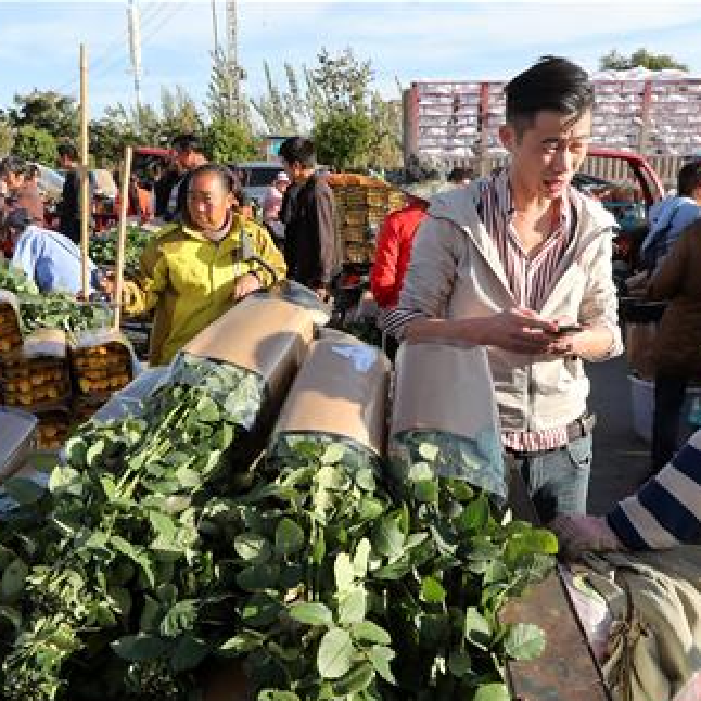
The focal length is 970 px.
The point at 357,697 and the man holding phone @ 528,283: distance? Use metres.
About 0.96 m

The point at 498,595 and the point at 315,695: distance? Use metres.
About 0.25 m

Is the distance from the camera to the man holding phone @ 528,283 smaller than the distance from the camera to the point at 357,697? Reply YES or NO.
NO

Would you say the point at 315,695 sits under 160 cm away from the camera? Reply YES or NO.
YES

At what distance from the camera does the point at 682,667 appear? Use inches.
About 49 in

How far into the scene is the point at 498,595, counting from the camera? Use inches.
About 47 in

